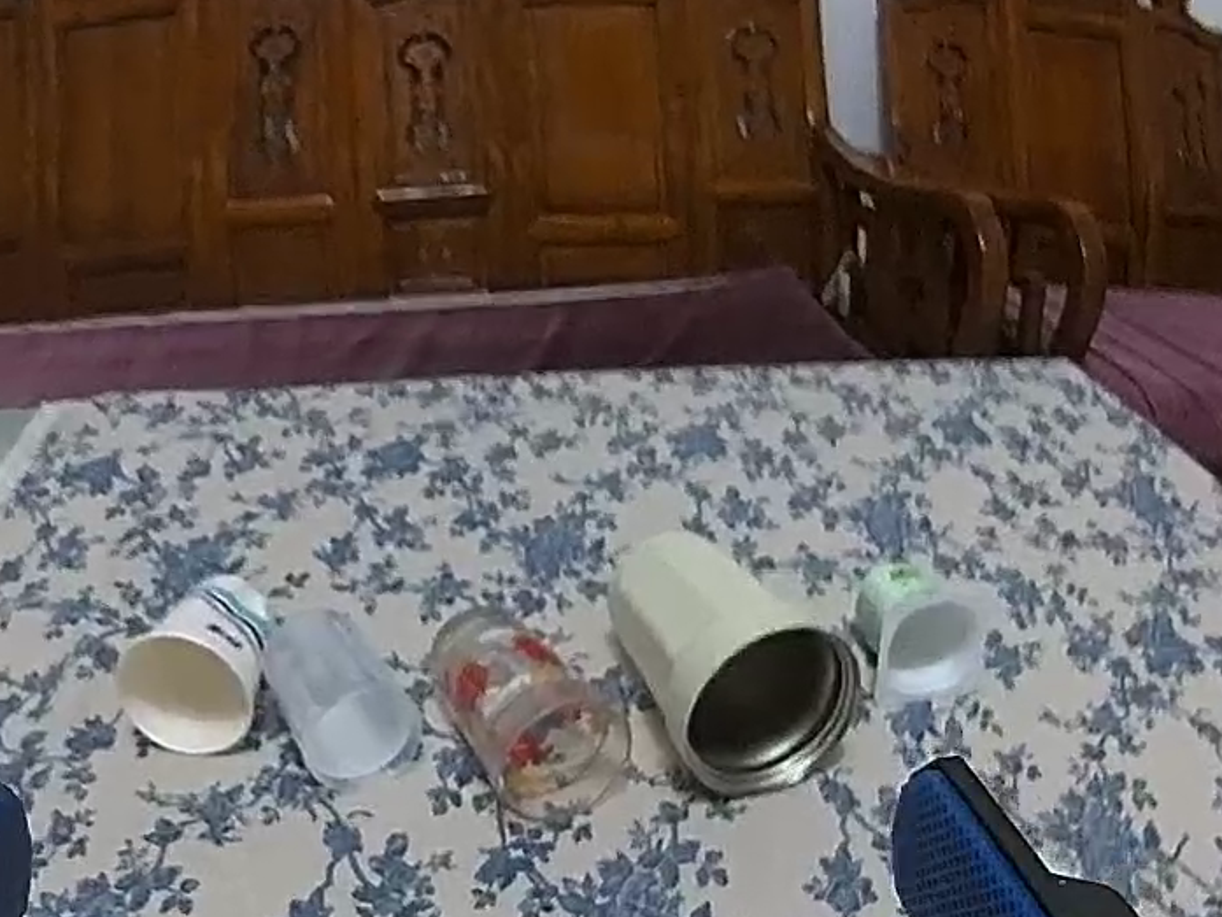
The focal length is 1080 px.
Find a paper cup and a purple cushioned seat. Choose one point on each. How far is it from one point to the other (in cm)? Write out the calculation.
Paper cup: pixel (188, 686), depth ≈ 51.1 cm
Purple cushioned seat: pixel (1221, 384), depth ≈ 109.9 cm
Gap in the image plane ≈ 109.6 cm
Depth gap = 109.9 - 51.1 = 58.8 cm
Distance = √(gap in the image plane² + depth gap²) = √(109.6² + 58.8²) = 124.4 cm
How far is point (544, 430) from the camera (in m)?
0.85
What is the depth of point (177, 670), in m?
0.51
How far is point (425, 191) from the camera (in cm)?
153.4
